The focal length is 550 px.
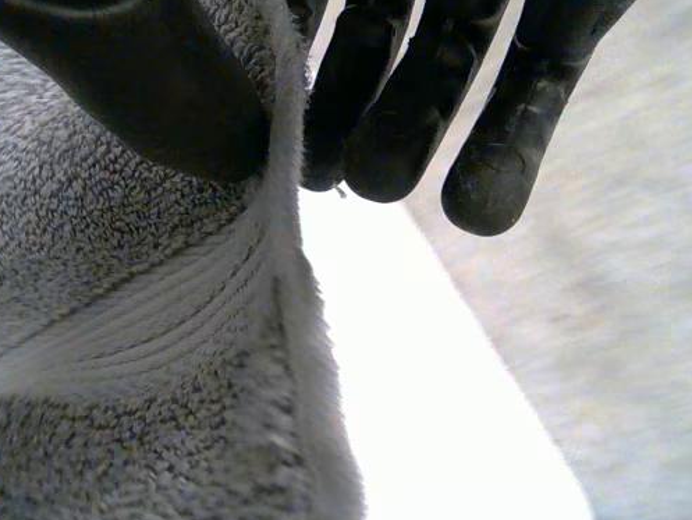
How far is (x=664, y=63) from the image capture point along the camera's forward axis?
58.6 cm

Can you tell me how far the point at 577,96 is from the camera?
2.092 feet

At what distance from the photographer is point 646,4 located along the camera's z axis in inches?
22.95

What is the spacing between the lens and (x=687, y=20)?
56.8 centimetres

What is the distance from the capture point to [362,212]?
70.7cm

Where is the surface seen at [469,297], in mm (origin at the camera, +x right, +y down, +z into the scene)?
(166, 50, 758)

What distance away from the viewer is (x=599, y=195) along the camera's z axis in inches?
25.42

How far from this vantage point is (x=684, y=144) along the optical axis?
59.1cm

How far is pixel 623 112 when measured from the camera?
61.5 cm

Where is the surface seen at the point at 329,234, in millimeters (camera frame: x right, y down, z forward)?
(-21, -30, 646)

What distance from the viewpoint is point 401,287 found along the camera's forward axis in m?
0.69
